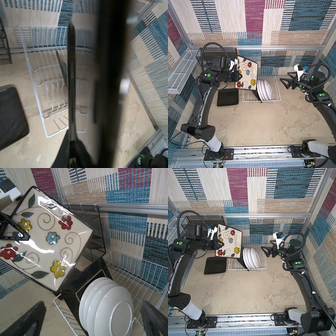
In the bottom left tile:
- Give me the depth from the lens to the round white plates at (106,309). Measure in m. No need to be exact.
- About 0.30 m.
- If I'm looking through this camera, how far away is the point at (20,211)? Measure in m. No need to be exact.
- Somewhere near 0.29 m.
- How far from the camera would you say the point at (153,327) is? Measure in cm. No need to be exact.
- It's roughly 8 cm from the lens.
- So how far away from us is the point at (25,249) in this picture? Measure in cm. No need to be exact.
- Maybe 30 cm.
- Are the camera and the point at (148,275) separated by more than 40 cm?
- yep
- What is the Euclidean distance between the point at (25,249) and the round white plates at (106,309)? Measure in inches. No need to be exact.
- The distance is about 12 in.
